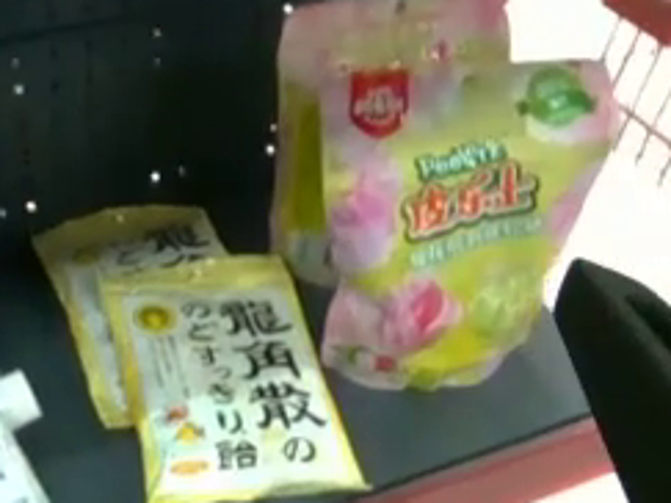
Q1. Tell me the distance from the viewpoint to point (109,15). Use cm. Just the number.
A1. 58.3

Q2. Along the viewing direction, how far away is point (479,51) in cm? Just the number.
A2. 62.0

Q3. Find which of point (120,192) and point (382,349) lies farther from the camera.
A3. point (120,192)

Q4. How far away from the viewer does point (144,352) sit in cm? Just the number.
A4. 54.9

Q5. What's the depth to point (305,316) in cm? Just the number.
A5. 62.6

